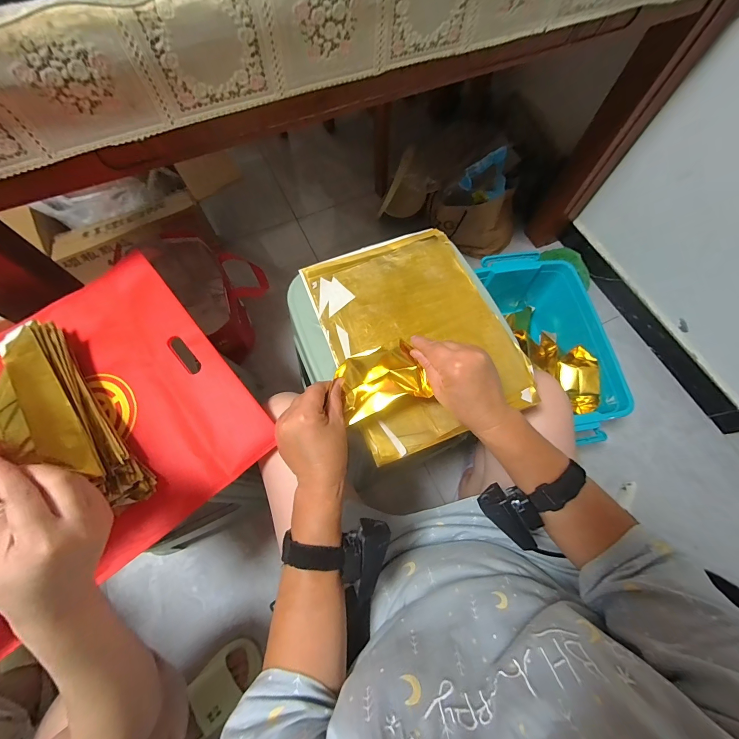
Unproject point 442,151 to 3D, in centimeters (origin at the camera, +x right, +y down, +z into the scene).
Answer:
(23.2, -69.3, 105.0)

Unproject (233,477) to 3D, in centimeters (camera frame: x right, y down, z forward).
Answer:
(-16.9, 13.4, 41.0)

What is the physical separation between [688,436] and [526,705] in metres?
1.087

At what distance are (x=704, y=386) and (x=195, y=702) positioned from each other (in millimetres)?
1446

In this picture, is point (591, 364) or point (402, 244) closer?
point (402, 244)

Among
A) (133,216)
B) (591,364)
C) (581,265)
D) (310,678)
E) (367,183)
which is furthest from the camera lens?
(367,183)

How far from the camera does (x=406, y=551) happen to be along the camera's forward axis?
1.460 feet

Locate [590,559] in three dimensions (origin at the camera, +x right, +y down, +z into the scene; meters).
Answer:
(0.218, 0.187, 0.325)

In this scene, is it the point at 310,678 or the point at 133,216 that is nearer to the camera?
the point at 310,678

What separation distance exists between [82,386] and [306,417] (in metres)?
0.310

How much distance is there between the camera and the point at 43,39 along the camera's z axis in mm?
277

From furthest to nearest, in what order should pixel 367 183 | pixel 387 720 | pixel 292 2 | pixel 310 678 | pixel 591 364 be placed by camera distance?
pixel 367 183
pixel 591 364
pixel 292 2
pixel 310 678
pixel 387 720

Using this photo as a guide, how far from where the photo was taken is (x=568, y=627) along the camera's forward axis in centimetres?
26.4

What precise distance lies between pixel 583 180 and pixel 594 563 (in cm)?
106.2

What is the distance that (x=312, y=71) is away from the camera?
15.08 inches

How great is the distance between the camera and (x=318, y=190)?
4.412 ft

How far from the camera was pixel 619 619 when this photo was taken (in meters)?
0.290

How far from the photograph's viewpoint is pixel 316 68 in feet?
1.255

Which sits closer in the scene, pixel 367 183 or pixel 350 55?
pixel 350 55

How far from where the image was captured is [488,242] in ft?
3.544

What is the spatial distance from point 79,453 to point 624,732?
50.6 centimetres

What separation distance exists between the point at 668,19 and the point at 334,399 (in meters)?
0.978

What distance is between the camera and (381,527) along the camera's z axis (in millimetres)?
339
